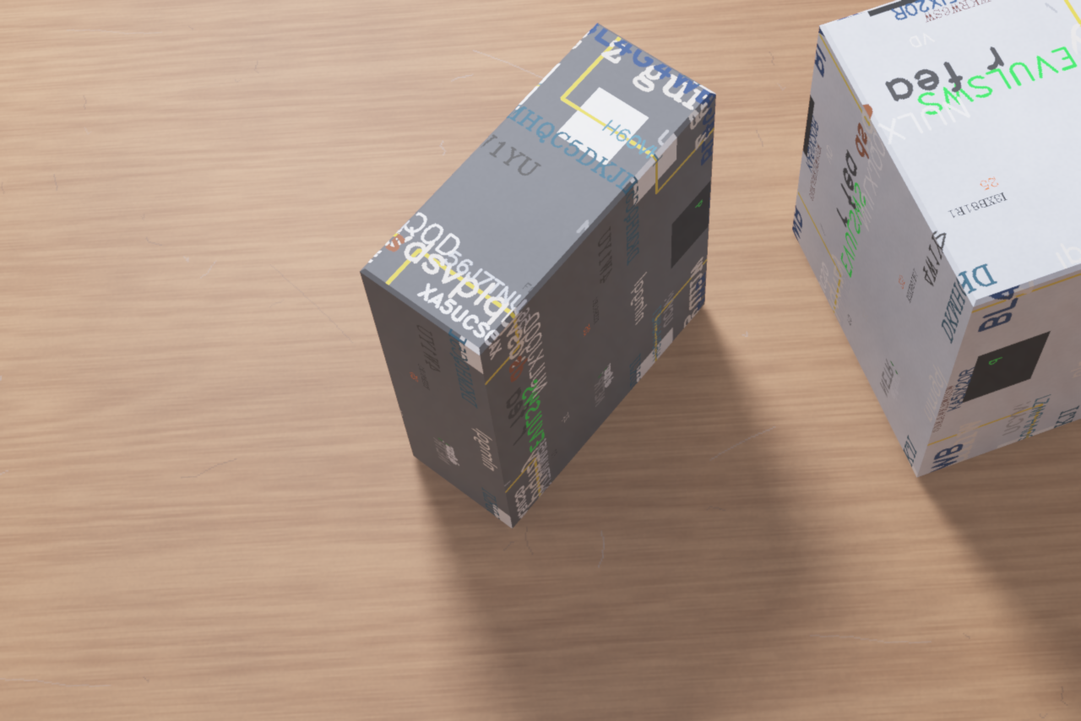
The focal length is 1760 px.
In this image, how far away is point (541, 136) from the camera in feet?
1.089

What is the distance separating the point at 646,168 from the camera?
32.8 cm

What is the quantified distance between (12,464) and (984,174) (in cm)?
22.2

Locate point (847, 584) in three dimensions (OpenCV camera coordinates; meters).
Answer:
(0.065, 0.048, 0.375)

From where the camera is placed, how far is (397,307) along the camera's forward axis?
0.323m

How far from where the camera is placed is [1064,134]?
0.332 m

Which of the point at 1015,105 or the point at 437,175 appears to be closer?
the point at 1015,105

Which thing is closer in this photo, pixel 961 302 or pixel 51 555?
pixel 961 302

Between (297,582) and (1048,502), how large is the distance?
0.536ft

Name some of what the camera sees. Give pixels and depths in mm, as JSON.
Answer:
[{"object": "box", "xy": [548, 271], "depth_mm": 318}]

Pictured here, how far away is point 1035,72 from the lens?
1.111 ft

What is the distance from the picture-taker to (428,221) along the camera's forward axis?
325mm

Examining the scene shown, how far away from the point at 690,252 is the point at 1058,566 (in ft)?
0.337

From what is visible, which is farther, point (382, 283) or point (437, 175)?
point (437, 175)

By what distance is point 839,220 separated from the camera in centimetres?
37.7

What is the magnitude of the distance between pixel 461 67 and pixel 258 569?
140 mm

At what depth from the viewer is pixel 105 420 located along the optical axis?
403 millimetres

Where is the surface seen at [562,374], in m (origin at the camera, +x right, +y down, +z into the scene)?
(0.004, 0.003, 0.354)
